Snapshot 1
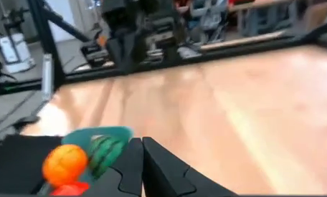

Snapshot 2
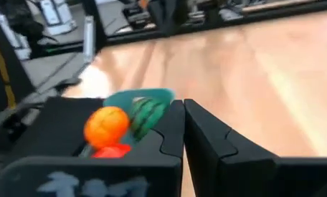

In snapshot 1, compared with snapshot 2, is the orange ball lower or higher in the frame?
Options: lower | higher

lower

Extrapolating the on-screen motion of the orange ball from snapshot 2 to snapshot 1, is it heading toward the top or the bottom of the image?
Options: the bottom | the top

the bottom

